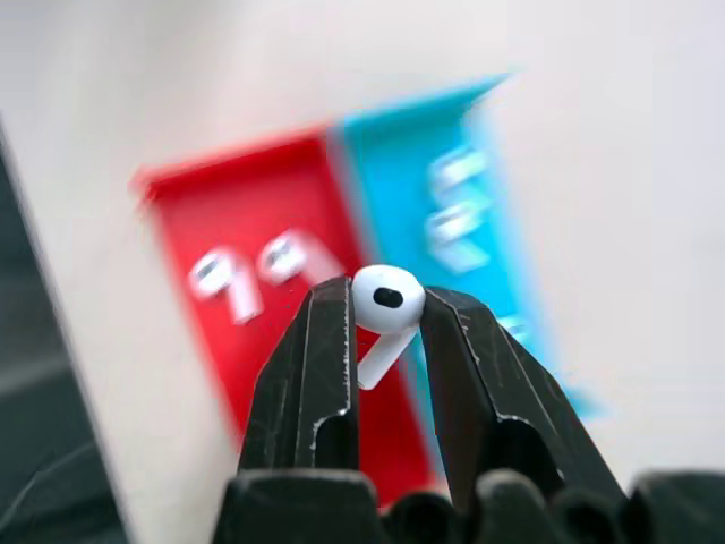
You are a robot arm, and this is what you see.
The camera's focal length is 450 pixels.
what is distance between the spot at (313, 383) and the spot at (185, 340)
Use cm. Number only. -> 14.0
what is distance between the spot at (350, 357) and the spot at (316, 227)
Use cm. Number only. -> 12.6
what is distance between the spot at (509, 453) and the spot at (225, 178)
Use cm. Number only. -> 15.3
